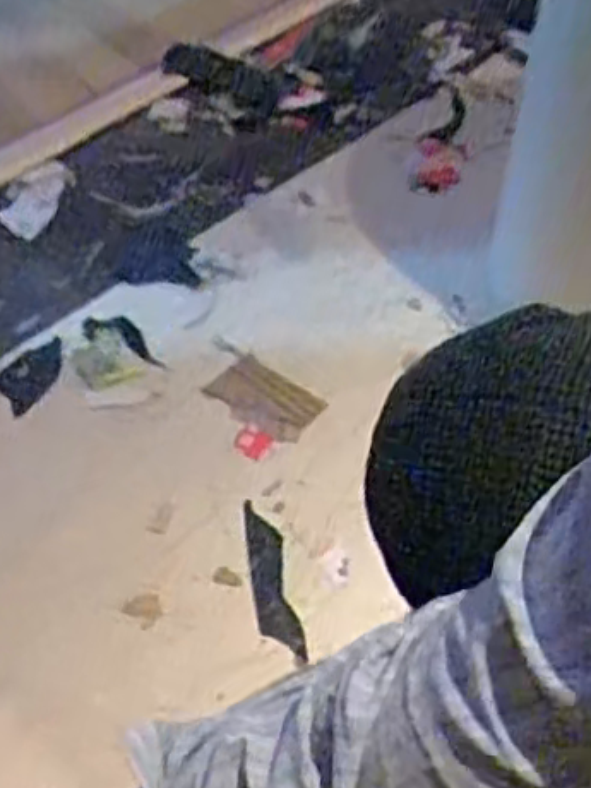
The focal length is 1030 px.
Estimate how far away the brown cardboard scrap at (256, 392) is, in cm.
87.5
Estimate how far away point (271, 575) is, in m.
0.78
